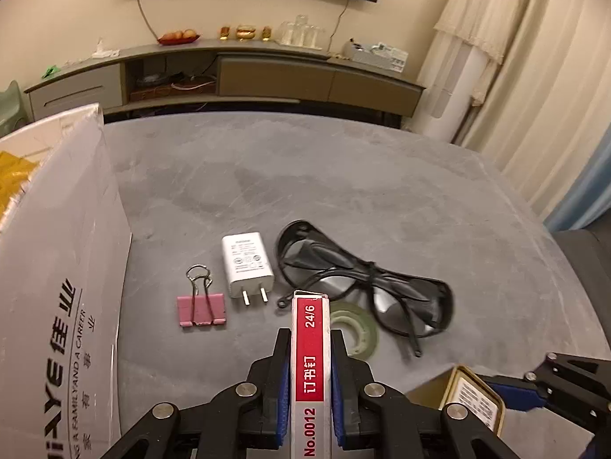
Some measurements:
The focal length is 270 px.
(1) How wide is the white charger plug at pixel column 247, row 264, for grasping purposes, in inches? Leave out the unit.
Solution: 1.2
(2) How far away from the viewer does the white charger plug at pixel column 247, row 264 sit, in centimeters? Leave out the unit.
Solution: 18.4
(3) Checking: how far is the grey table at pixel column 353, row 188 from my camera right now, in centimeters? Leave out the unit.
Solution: 30.4
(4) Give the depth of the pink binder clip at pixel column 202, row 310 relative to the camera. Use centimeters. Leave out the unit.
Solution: 16.9
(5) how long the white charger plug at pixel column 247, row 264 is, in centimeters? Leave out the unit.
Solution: 4.7
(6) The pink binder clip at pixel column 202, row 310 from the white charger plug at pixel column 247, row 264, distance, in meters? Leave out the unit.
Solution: 0.044
